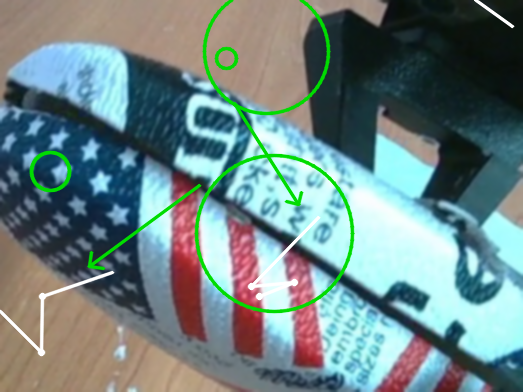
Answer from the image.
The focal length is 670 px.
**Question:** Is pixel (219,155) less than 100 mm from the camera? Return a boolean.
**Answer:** true

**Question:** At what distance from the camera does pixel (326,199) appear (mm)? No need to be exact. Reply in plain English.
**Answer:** The distance between the lens and pixel (326,199) is 84 mm.

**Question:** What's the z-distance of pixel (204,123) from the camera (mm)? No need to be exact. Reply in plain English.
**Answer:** Along the camera's viewing axis, pixel (204,123) is 77 mm out.

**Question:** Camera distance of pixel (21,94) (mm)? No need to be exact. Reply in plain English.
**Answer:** The picture puts pixel (21,94) at a depth of 83 mm.

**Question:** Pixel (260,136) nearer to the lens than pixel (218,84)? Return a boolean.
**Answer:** true

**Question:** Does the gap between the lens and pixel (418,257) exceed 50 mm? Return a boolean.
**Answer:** true

